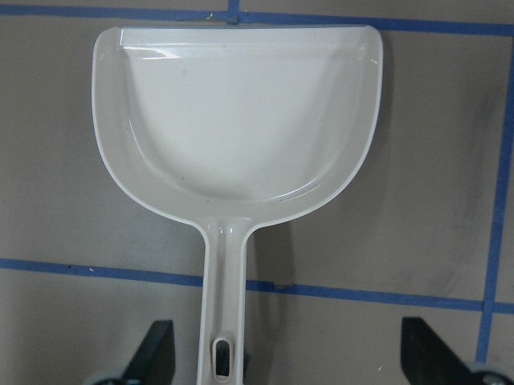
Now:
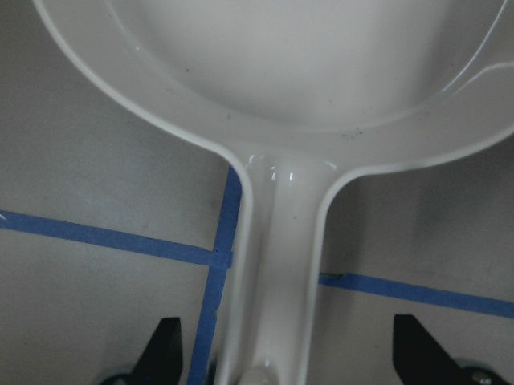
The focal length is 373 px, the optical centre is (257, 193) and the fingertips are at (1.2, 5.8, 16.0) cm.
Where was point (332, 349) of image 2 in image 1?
[292, 335]
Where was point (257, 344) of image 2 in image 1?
[223, 320]
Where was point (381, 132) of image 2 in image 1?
[290, 199]
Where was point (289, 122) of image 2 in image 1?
[241, 199]
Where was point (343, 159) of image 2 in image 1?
[257, 219]
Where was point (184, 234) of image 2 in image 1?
[192, 270]
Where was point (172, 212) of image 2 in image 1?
[184, 258]
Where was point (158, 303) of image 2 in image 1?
[182, 314]
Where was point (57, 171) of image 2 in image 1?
[119, 240]
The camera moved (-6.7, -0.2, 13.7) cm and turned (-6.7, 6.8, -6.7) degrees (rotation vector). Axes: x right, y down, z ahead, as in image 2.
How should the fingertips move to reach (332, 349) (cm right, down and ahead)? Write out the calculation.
In image 1: (292, 335)
Lens distortion: small
Without the rotation = (292, 335) rotated by (6.7, -6.8, 6.7) degrees = (234, 287)
Disparity in x = 234 - 332 = -98 px
Pixels from centre = 234 - 257 = -23 px
Depth = (focal length · move right - pixels from centre · move ahead) / disparity = (373 · (-6.7) - (-23) · 13.7) / (-98) = (-2499.1 - (-315.1)) / (-98) = -2184 / (-98) = 22.3 cm
Right of the camera = (x - centre x) · depth / focal length = (332 - 257) · 22.3 / 373 = 4.5 cm
Down from the camera = (y - centre y) · depth / focal length = (349 - 193) · 22.3 / 373 = 9.3 cm
From the fingertips = (right, down, depth) - fingertips = (4.5, 9.3, 22.3) - (1.2, 5.8, 16.0) = (3.3, 3.5, 6.3) cm
Between the fingers? no
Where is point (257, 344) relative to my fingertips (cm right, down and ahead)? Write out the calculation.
In image 1: (223, 320)
Lens distortion: small
Without the rotation = (223, 320) rotated by (6.7, -6.8, 6.7) degrees = (167, 268)
Disparity in x = 167 - 257 = -90 px
Pixels from centre = 167 - 257 = -90 px
Depth = (focal length · move right - pixels from centre · move ahead) / disparity = (373 · (-6.7) - (-90) · 13.7) / (-90) = (-2499.1 - (-1233)) / (-90) = -1266.1 / (-90) = 14.1 cm
Right of the camera = (x - centre x) · depth / focal length = (257 - 257) · 14.1 / 373 = 0.0 cm
Down from the camera = (y - centre y) · depth / focal length = (344 - 193) · 14.1 / 373 = 5.7 cm
From the fingertips = (right, down, depth) - fingertips = (0.0, 5.7, 14.1) - (1.2, 5.8, 16.0) = (-1.2, -0.1, -1.9) cm
Between the fingers? yes
